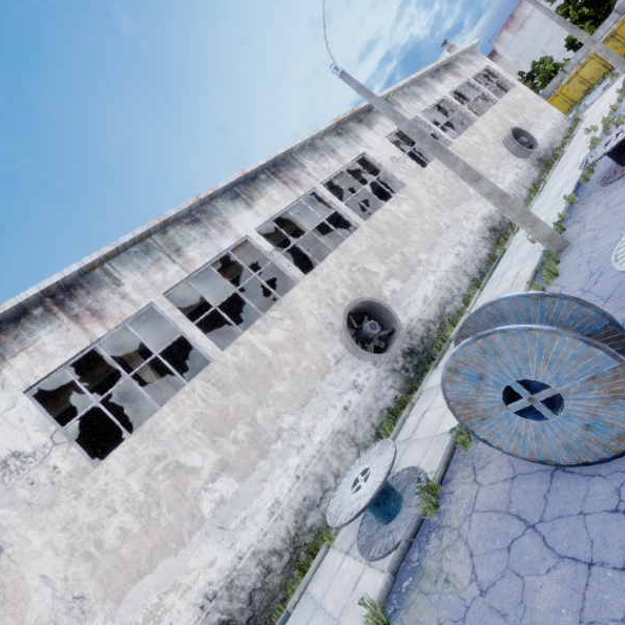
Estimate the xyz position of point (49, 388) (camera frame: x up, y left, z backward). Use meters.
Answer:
(-2.91, 10.21, -12.98)

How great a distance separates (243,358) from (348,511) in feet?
17.0

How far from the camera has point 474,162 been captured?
18.8m

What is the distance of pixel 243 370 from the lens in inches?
394

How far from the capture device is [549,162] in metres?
21.0

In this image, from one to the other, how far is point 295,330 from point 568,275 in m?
7.52

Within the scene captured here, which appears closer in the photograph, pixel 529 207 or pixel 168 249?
pixel 168 249

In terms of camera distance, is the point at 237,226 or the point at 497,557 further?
the point at 237,226

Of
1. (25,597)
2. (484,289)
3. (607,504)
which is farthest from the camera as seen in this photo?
(484,289)

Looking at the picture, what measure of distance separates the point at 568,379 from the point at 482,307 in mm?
1326

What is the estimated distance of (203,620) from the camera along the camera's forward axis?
7450 millimetres

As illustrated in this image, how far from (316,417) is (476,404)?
20.3ft

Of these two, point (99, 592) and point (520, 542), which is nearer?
point (520, 542)

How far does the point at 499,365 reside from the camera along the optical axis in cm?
412

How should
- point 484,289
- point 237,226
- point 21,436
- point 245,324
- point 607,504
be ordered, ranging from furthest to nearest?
1. point 245,324
2. point 484,289
3. point 237,226
4. point 21,436
5. point 607,504

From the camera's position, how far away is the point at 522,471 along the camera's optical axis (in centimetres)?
498

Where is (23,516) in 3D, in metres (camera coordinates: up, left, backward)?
(-4.39, 6.25, -7.27)

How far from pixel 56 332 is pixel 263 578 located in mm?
8159

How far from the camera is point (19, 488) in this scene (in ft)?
24.4

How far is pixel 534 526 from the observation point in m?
4.19

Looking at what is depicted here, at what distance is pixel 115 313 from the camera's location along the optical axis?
9.61 meters

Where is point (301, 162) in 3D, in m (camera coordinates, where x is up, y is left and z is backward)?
(6.65, 0.47, -14.67)

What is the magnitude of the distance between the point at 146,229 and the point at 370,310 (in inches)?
315
